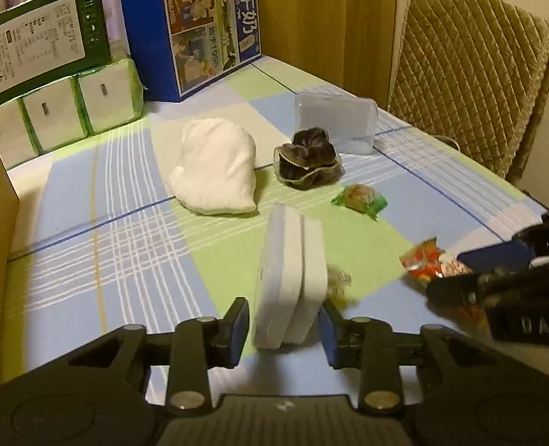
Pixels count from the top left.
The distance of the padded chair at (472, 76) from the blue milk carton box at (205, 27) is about 60 cm.
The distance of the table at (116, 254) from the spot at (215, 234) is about 8 cm.
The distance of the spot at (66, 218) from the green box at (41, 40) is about 26 cm.
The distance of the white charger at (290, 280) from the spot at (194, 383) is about 7 cm.
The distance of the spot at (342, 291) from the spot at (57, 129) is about 44 cm.
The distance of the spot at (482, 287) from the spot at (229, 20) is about 59 cm.
